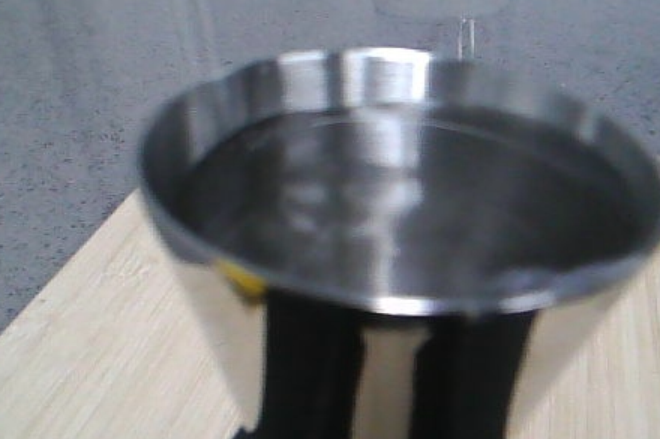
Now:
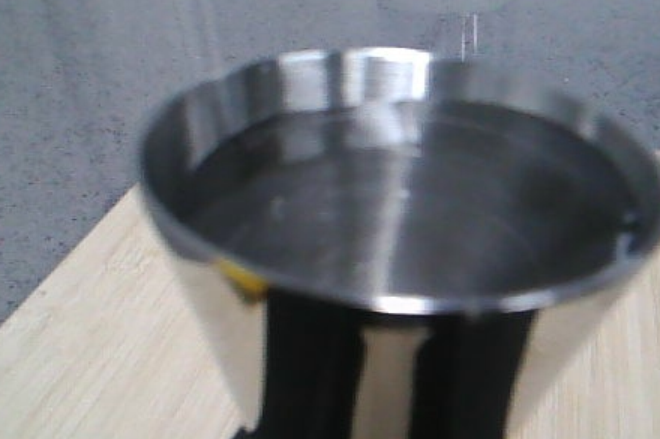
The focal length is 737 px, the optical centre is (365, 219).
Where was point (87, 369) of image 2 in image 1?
[87, 377]
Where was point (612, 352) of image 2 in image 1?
[608, 359]
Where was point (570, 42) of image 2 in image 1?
[567, 47]
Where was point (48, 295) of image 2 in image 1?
[48, 303]
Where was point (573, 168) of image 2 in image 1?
moved
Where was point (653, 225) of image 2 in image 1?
on the gripper
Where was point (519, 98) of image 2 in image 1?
moved
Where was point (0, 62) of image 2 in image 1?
out of view
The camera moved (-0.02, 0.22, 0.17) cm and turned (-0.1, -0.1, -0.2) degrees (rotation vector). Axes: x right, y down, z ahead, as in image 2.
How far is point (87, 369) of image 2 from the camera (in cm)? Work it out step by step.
In image 1: (87, 377)
Lens distortion: small
Without the rotation = (87, 377) rotated by (0.1, 0.1, 0.2) degrees = (88, 375)
Disparity in y = 375 − 369 = 6 px, too small to triangulate
Depth ≈ 23.9 cm
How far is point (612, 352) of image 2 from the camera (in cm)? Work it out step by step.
In image 1: (608, 359)
Lens distortion: small
Without the rotation = (608, 359) rotated by (0.1, 0.1, 0.2) degrees = (609, 359)
Disparity in y = 359 − 352 = 7 px, too small to triangulate
Depth ≈ 22.9 cm
